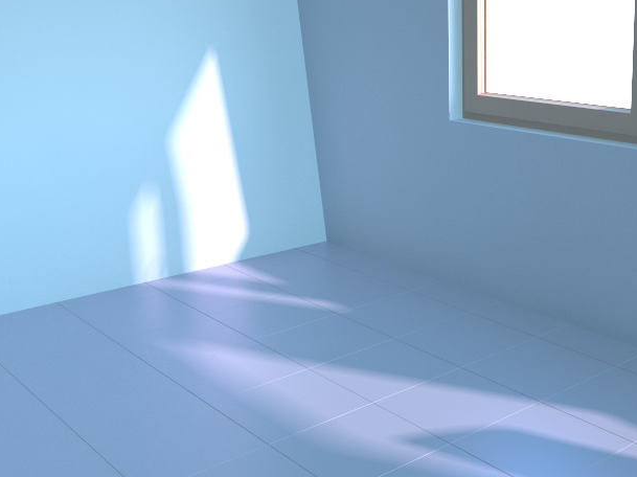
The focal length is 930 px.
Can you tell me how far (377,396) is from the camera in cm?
299

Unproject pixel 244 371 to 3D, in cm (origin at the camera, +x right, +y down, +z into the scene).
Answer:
(-25, 45, 324)

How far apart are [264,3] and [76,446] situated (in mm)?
2390

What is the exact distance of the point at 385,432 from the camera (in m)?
2.76

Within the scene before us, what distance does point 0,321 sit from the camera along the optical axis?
3.84m

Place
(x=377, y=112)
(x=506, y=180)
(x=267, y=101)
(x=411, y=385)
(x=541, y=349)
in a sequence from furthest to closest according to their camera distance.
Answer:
(x=267, y=101)
(x=377, y=112)
(x=506, y=180)
(x=541, y=349)
(x=411, y=385)

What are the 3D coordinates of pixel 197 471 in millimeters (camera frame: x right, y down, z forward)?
(-330, 638, 2622)

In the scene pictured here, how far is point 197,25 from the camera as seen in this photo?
13.8ft

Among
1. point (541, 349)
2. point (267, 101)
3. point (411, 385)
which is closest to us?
point (411, 385)

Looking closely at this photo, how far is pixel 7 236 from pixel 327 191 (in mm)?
1517

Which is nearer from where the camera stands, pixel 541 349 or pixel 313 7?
pixel 541 349

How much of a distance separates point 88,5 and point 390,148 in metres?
1.42

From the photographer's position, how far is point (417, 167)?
402cm

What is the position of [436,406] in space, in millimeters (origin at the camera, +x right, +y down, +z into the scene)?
(370, 523, 2901)

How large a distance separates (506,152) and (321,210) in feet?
4.40

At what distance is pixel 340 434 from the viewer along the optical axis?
2.77 meters

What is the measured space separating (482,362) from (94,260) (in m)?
1.79

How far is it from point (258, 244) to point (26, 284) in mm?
1079

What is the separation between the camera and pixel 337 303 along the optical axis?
3.83 meters

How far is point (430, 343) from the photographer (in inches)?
133

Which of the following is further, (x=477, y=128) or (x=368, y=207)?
(x=368, y=207)

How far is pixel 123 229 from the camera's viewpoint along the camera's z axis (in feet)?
13.5

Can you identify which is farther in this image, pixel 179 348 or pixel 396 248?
pixel 396 248
